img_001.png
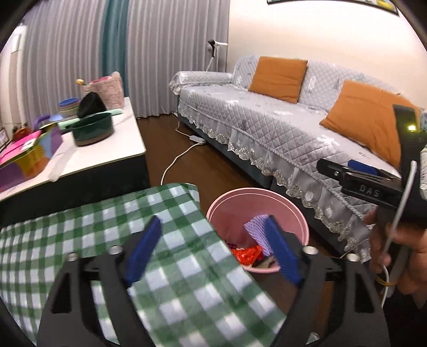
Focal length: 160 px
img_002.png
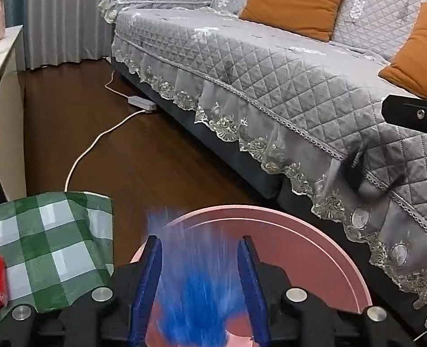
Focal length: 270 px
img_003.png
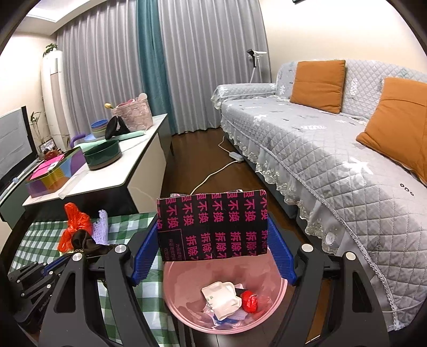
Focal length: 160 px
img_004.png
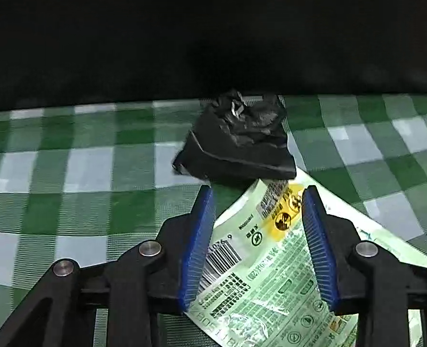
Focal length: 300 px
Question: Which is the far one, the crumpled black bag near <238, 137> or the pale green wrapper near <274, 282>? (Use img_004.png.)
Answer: The crumpled black bag

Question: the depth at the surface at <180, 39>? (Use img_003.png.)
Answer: About 61.1 in

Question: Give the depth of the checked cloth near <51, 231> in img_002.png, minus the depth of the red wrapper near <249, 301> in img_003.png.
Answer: -6.2 in

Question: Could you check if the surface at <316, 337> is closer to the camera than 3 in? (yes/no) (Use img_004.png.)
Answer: No

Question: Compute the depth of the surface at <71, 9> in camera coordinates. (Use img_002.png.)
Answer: About 60.0 in

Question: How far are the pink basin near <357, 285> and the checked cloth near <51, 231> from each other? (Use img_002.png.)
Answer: About 12.5 in

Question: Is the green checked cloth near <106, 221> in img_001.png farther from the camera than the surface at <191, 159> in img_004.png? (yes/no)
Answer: Yes

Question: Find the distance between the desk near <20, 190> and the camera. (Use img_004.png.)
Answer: About 6.3 in

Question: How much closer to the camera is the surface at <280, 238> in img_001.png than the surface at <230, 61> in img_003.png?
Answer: 67.3 in

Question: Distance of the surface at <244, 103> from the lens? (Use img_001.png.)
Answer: About 33.0 in

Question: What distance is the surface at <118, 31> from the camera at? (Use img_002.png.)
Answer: About 50.4 in

